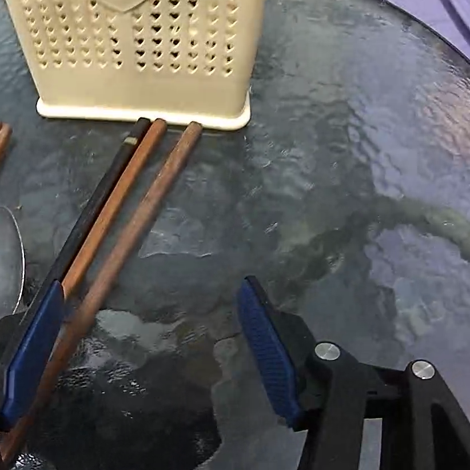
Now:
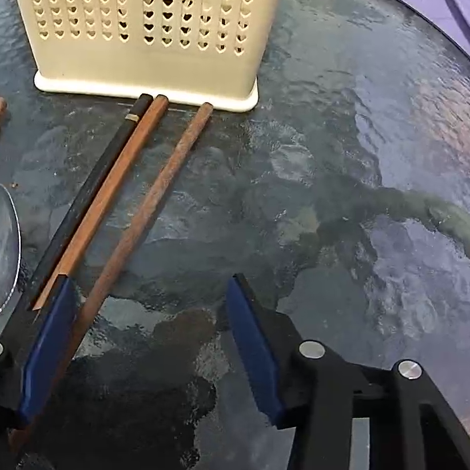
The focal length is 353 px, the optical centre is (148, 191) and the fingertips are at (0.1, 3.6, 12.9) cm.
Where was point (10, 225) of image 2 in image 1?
[14, 244]
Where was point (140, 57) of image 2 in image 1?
[135, 82]
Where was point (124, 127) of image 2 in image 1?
[124, 149]
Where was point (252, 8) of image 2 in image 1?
[236, 30]
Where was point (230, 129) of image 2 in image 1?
[223, 146]
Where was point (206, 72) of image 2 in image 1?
[197, 94]
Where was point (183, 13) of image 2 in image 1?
[171, 38]
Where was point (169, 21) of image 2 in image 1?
[159, 46]
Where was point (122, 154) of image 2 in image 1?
[123, 175]
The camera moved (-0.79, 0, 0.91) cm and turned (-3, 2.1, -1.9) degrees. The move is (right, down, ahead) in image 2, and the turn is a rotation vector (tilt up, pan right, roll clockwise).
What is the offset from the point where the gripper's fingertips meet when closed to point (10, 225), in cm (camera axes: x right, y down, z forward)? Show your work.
In image 1: (14, 244)
Lens distortion: small
With the camera's turn undone = (14, 244) rotated by (3, -2.1, 1.9) degrees = (-2, 221)
Disparity in x = -2 - 10 = -12 px
Pixels from centre = -2 - 148 = -150 px
Depth = (focal length · move right - pixels from centre · move ahead) / disparity = (353 · (-0.79) - (-150) · 0.91) / (-12) = (-278.87 - (-136.5)) / (-12) = -142.37 / (-12) = 11.9 cm
Right of the camera ≈ -4.9 cm
Down from the camera ≈ 1.2 cm
Offset = (right, down, depth) - fingertips = (-4.9, 1.2, 11.9) - (0.1, 3.6, 12.9) = (-5.0, -2.4, -1.0) cm
Is that point where the fingertips would close? no
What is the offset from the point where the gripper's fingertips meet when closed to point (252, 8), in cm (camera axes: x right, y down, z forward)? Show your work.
In image 1: (236, 30)
Lens distortion: too large to triangulate
Depth by eye ≈ 13.9 cm
Right of the camera ≈ 4.7 cm
Down from the camera ≈ -8.2 cm
Offset = (right, down, depth) - fingertips = (4.7, -8.2, 13.9) - (0.1, 3.6, 12.9) = (4.6, -11.8, 1.0) cm
Is that point where the fingertips would close? no
